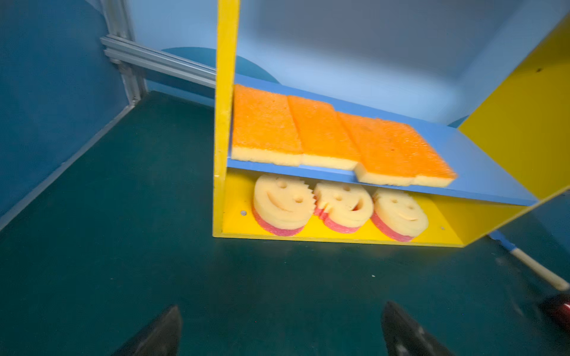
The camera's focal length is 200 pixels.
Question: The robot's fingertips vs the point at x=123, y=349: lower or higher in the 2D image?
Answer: Higher.

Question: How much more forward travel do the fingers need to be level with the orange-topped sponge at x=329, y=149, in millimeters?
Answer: About 159 mm.

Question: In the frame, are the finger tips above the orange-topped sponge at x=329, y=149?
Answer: No.

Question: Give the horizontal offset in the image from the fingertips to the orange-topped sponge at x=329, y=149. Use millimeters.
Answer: 58 mm to the right.

